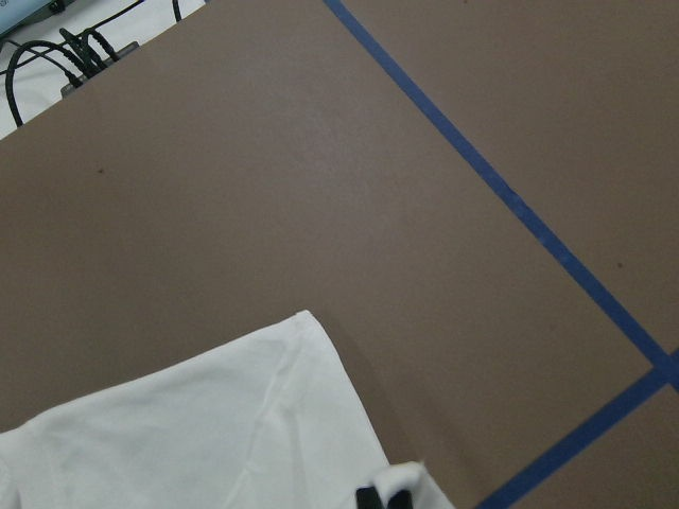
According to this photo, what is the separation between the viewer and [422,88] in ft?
1.123

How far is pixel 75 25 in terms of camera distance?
0.534 meters

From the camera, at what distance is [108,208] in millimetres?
348

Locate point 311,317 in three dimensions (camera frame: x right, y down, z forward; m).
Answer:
(-0.018, 0.039, 0.294)

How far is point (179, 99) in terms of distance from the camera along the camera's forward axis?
37.0 centimetres

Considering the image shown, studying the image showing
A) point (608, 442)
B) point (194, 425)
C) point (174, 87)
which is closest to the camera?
point (608, 442)

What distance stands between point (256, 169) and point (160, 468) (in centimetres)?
19.7

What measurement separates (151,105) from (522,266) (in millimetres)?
291

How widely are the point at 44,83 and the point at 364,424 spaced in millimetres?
490

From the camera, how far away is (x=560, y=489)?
10.00 inches

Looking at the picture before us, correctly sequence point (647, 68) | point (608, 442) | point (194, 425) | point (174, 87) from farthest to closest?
point (174, 87)
point (647, 68)
point (194, 425)
point (608, 442)

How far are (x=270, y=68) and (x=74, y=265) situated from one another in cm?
19.9

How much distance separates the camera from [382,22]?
365mm

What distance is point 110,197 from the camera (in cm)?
35.1

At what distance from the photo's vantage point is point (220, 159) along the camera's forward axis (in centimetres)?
34.8

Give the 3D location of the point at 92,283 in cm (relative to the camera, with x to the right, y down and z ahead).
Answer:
(-16.7, 2.1, 33.1)

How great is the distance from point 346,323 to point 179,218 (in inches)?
5.43

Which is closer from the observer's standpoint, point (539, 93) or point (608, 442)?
point (608, 442)

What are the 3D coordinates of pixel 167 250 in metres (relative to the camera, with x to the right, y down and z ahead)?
(-0.117, -0.001, 0.331)

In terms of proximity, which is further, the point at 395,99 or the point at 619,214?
the point at 395,99

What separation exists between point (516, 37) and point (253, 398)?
0.984ft

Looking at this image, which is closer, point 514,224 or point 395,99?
point 514,224

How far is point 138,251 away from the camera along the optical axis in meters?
0.333
